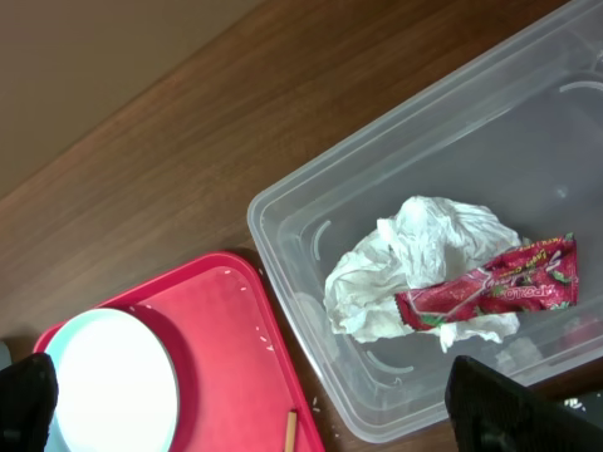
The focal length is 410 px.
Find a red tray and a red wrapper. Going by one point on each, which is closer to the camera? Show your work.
Red tray: pixel (200, 305), depth ≈ 41.8 cm
Red wrapper: pixel (526, 281), depth ≈ 29.3 cm
Comparison: 29.3 < 41.8
Answer: red wrapper
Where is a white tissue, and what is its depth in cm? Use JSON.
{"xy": [444, 236], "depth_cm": 31.8}
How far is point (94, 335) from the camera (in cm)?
45.7
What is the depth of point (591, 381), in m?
0.296
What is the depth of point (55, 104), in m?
0.460
